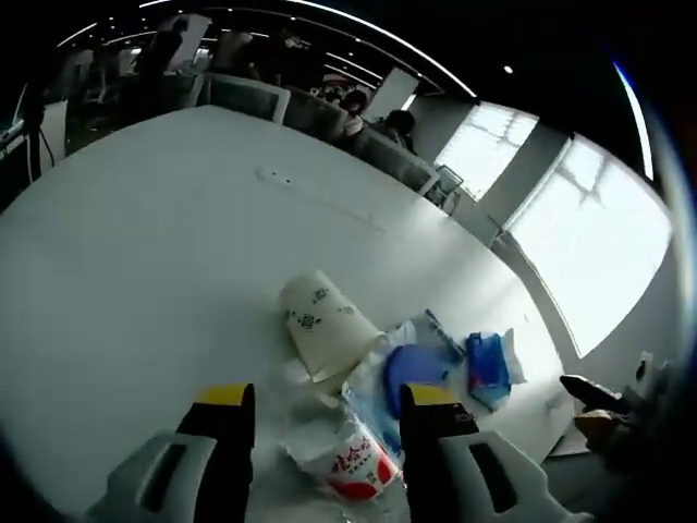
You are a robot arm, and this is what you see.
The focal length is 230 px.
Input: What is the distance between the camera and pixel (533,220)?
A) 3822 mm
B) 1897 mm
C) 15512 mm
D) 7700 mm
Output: B
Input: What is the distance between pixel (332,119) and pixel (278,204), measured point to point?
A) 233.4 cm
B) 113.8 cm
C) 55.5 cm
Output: B
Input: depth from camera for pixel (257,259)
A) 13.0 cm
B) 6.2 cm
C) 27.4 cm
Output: C
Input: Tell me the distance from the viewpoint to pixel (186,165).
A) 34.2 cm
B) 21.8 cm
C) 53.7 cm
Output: A
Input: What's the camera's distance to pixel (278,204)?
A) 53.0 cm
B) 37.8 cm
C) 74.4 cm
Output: B
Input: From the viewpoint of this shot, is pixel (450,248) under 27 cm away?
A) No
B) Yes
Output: A
